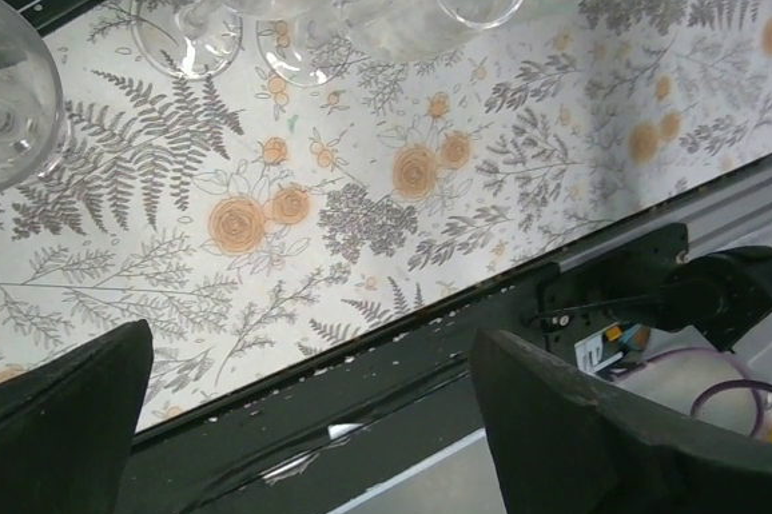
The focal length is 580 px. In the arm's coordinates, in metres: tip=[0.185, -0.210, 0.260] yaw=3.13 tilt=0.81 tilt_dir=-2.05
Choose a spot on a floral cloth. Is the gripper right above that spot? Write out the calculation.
Floral cloth: at (265, 211)
Going straight down, the gripper lands at: (151, 238)
Offset right in the image ≈ 0.078 m
Offset up in the image ≈ 0.016 m
Image right, in the arm's axes = (cos(yaw), sin(yaw)) = (cos(3.13), sin(3.13)) = (-1.000, 0.012)
Image up, in the arm's axes = (-sin(yaw), cos(yaw)) = (-0.012, -1.000)
Move = offset right × image right + offset up × image up = 0.078 × (-1.000, 0.012) + 0.016 × (-0.012, -1.000) = (-0.078, -0.015) m
Goal = tip + move = (0.185, -0.210) + (-0.078, -0.015) = (0.107, -0.225) m
Length of the move = √((-0.078)² + (-0.015)²) = 0.079 m
Lined up (within 0.02 m)? 0.079 ≥ 0.02, so no
